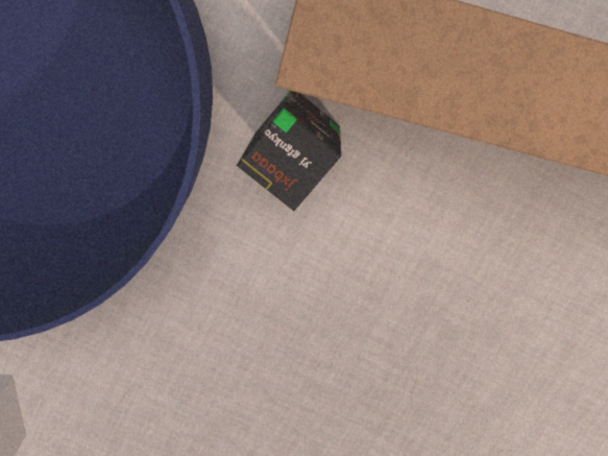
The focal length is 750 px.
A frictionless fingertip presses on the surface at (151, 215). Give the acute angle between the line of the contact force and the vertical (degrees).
76
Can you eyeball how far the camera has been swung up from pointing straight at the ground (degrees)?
17
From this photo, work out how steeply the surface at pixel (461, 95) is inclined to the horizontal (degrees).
0
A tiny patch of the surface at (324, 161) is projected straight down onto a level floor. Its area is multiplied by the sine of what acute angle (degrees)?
90
